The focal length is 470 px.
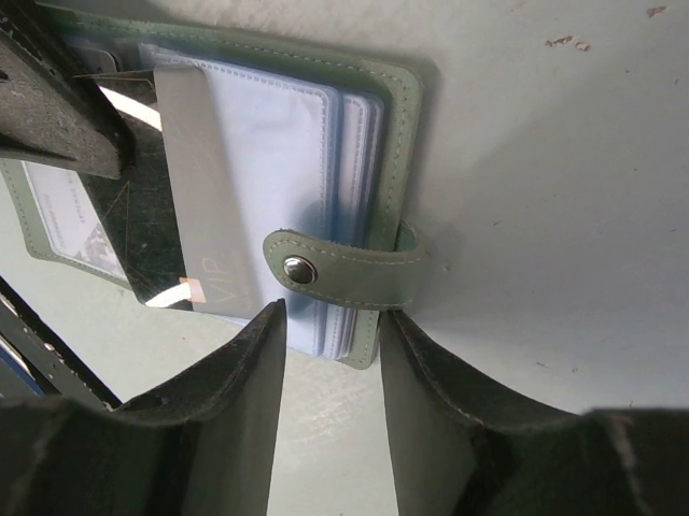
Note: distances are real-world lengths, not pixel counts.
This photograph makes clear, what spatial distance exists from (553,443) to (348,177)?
0.088 meters

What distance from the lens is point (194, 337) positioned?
0.205 metres

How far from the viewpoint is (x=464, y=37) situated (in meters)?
0.102

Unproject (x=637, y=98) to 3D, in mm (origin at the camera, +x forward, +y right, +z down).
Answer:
(94, 60, -33)

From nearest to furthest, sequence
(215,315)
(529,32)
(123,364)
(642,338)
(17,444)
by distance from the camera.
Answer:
1. (17,444)
2. (529,32)
3. (642,338)
4. (215,315)
5. (123,364)

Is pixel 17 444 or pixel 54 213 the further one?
pixel 54 213

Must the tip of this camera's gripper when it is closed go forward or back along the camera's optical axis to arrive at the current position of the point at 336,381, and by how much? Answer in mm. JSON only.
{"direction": "forward", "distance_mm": 31}

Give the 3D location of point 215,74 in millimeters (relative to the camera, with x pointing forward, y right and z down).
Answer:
(117, -33, -47)

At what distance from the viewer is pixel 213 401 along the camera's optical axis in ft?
0.238

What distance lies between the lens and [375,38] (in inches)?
4.30

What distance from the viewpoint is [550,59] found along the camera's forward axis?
97mm

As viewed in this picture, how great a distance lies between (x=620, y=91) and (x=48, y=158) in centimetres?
15.0

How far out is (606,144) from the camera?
101mm

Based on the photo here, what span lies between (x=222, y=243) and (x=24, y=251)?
0.485 ft

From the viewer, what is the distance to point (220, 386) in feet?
0.264

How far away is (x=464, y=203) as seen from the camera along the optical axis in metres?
0.121

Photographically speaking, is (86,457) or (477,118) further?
(477,118)

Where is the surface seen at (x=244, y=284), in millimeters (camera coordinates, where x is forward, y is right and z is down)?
(154, -33, 9)

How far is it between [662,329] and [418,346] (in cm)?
6.5

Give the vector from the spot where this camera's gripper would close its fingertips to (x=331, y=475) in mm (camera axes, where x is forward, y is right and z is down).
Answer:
(67, -2, 85)

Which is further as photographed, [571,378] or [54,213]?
[54,213]

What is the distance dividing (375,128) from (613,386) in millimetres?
98

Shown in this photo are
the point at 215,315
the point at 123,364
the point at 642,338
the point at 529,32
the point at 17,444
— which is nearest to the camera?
the point at 17,444

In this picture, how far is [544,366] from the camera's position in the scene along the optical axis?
0.137m

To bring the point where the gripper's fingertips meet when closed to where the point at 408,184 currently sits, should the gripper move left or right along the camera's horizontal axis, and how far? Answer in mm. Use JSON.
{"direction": "right", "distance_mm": 21}

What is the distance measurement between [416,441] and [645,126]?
79 millimetres

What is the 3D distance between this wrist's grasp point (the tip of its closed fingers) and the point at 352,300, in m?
0.025
